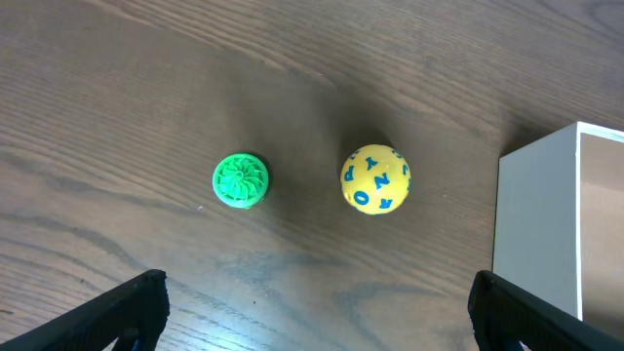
Hauling the yellow ball over to the green ridged toy, which side of the yellow ball is the leading side, right or left?
Answer: left
Wedging a spacer between the green ridged toy and the yellow ball, should it be placed just left or right of the yellow ball in the image?
Answer: left
